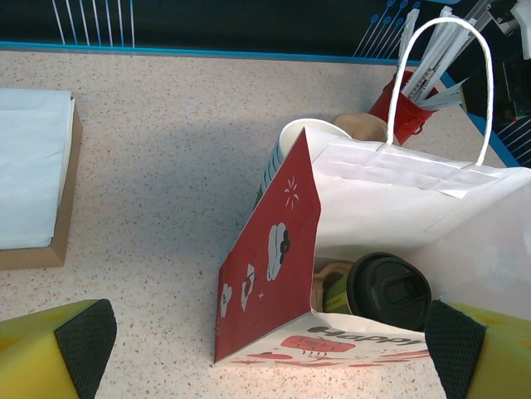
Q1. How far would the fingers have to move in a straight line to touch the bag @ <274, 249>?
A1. About 0.12 m

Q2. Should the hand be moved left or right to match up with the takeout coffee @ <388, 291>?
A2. Right

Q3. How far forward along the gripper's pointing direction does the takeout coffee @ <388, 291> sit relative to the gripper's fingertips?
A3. About 0.17 m

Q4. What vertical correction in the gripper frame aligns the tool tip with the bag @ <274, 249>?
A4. Down: 0.05 m

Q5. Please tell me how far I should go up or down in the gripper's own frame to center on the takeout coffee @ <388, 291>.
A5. Down: 0.15 m

